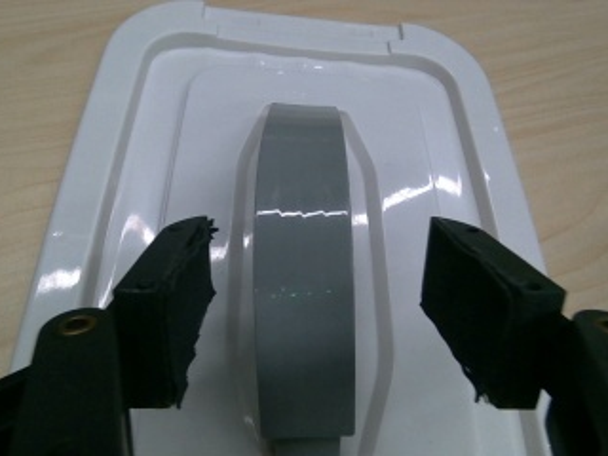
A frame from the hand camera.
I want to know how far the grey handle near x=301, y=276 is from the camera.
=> 9.7 centimeters
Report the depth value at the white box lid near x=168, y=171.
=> 15.1 centimeters
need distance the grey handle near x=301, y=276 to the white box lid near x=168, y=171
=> 8.1 centimeters
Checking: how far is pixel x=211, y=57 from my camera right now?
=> 17.6 centimeters
